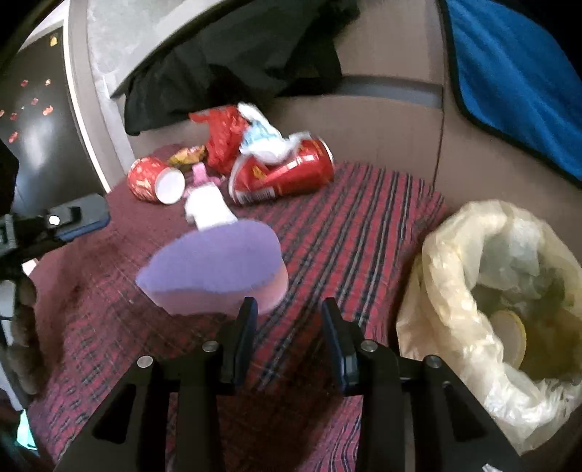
Is the gap between the camera and the translucent cream plastic bag seen at (x=454, y=261) smaller than 8 inches?
=> yes
Report the depth value at the red-and-navy plaid cloth seen at (x=345, y=232).
=> about 7.3 inches
Estimate the distance between the camera and the spot at pixel (x=337, y=247).
=> about 6.9 inches
Estimate the camera's range to the spot at pixel (x=340, y=78).
=> about 8.3 inches
